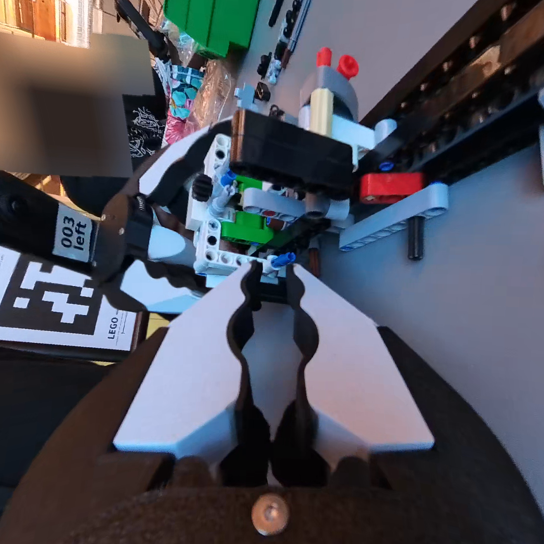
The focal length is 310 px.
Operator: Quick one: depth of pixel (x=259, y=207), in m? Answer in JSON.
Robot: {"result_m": 0.130}
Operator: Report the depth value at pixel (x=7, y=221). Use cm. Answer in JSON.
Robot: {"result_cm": 20.2}
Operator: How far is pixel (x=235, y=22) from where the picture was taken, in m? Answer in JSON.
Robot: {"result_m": 0.403}
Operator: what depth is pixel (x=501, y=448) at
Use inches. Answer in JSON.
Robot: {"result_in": 2.3}
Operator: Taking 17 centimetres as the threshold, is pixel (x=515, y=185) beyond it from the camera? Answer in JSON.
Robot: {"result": false}
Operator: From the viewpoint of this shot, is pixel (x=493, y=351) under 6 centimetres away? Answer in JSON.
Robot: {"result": false}
